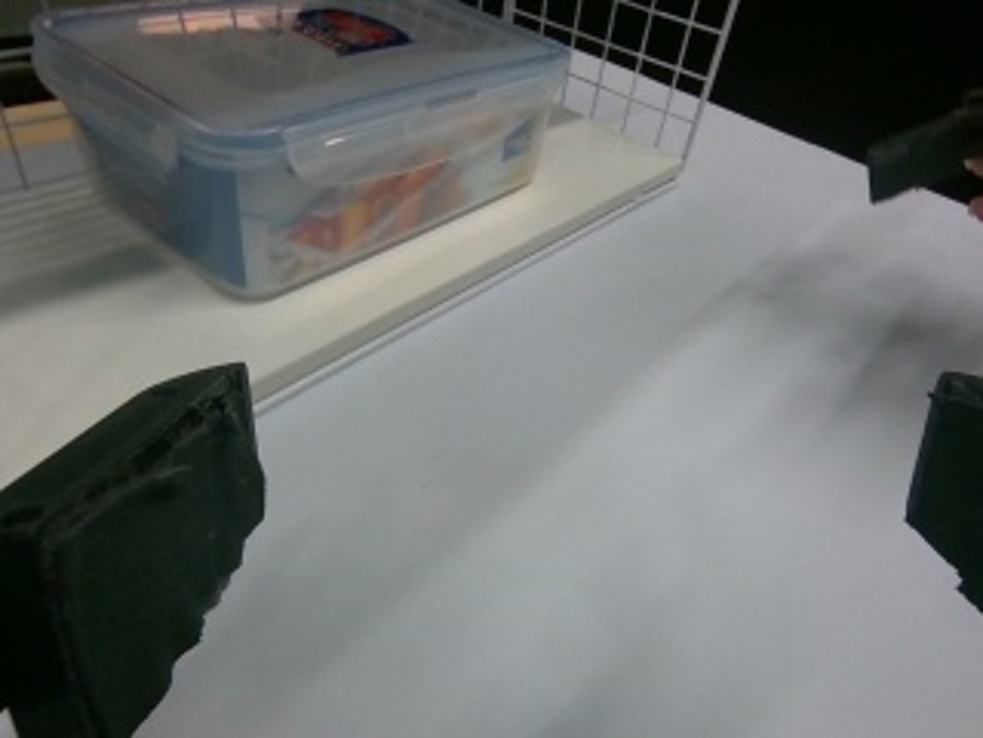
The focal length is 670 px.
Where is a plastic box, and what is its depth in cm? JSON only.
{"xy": [302, 127], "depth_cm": 21.9}
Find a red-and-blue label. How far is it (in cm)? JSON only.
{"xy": [348, 35], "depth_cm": 27.8}
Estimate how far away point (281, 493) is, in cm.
20.5
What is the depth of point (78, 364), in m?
0.22
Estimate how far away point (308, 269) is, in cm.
26.2
